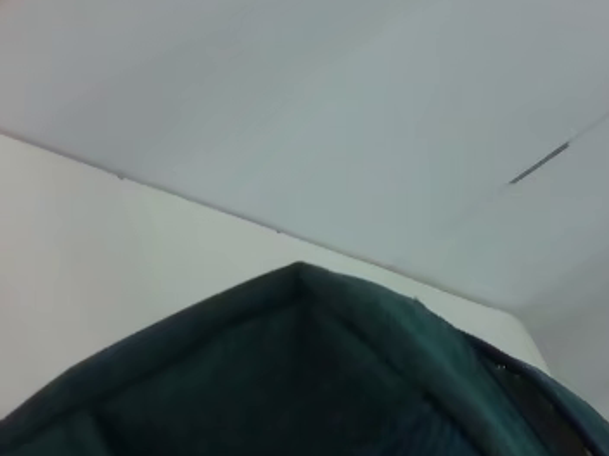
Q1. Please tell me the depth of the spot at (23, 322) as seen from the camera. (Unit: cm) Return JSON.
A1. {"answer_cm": 39.3}

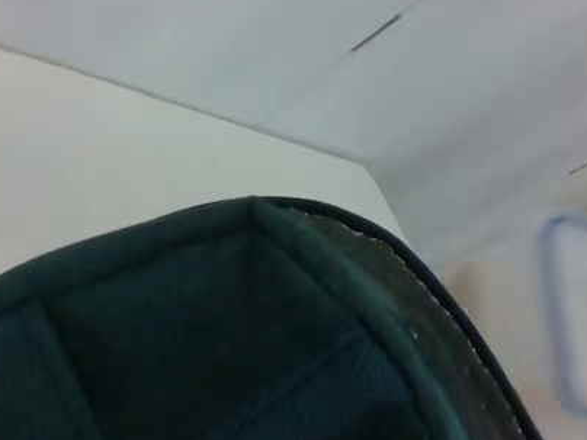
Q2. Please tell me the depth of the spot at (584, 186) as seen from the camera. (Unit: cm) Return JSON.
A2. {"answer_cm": 149.0}

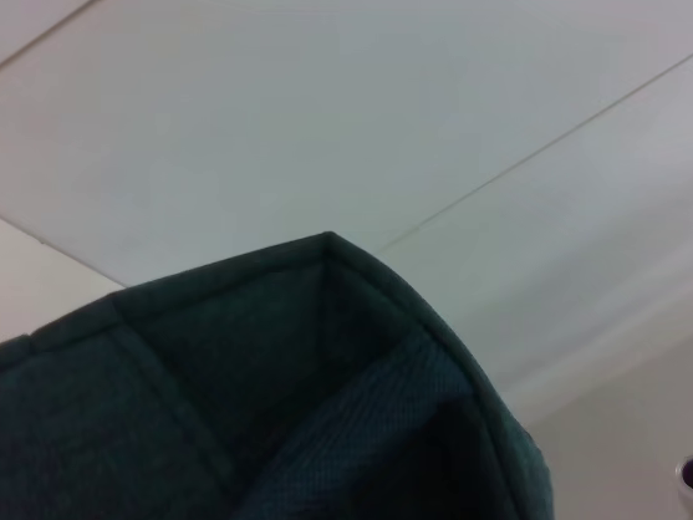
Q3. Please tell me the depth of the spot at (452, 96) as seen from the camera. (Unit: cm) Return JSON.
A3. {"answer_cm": 54.4}

